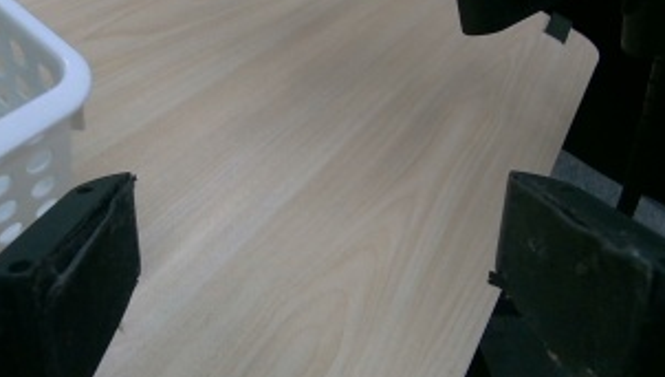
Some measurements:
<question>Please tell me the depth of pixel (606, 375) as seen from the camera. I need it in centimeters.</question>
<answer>Approx. 7.2 centimeters</answer>
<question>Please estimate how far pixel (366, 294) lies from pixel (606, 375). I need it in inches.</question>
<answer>Approx. 6.1 inches</answer>
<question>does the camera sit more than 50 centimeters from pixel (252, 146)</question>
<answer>No</answer>
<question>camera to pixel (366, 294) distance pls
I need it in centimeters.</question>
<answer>Approx. 22.3 centimeters</answer>
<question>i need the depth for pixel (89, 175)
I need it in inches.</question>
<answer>Approx. 8.2 inches</answer>
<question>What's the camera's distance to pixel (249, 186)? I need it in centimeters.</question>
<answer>Approx. 23.5 centimeters</answer>
